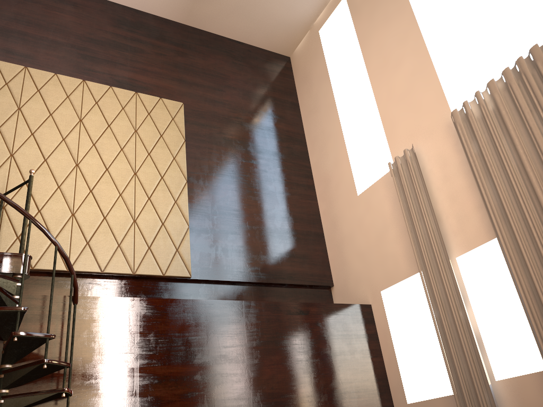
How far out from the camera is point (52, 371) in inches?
131

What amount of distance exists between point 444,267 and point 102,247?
128 inches

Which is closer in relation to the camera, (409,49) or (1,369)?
(1,369)

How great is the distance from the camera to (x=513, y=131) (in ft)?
12.5

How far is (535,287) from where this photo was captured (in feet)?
11.4

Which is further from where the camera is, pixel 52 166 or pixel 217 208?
pixel 217 208

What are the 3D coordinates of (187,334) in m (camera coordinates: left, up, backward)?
(0.72, -1.13, -4.06)

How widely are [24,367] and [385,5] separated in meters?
5.22

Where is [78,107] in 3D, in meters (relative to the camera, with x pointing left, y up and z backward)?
(2.16, 1.07, -5.26)

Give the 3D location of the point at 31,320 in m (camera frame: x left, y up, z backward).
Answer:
(1.81, -0.88, -3.54)

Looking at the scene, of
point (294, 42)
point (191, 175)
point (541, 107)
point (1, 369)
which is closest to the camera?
point (1, 369)

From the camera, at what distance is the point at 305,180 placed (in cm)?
646

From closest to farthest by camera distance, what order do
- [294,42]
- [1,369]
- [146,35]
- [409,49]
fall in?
[1,369]
[409,49]
[146,35]
[294,42]

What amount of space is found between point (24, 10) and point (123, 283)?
352 cm

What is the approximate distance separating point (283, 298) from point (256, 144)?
211 centimetres

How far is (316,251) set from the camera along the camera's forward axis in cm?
596

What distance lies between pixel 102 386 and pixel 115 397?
132 millimetres

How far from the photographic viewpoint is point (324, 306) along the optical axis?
4.88 m

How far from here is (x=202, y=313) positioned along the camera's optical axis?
166 inches

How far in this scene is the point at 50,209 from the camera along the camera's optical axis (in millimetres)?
4579

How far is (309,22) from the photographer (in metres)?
7.04

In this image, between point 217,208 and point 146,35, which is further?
point 146,35

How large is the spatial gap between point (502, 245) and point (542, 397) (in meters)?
1.13
